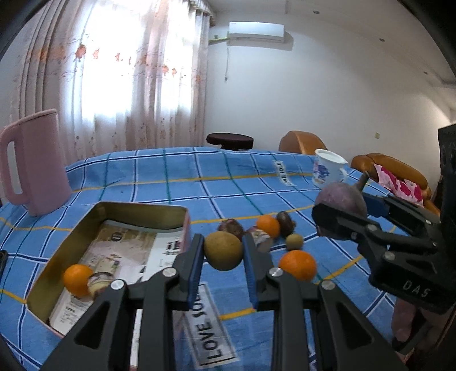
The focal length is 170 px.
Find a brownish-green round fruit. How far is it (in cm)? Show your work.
Pixel: (224, 251)
Edge pixels: (218, 231), (229, 270)
Apparent size = √((229 − 218)² + (270 − 231)²) = 41 px
Real size ≈ 2.7 cm
Depth = focal length × real size ÷ apparent size = 170 × 2.7 ÷ 41 = 11.2 cm
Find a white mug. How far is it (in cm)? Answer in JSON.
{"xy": [328, 164], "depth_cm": 40.2}
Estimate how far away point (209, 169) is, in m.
0.424
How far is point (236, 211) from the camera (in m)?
0.307
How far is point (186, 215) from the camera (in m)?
0.208
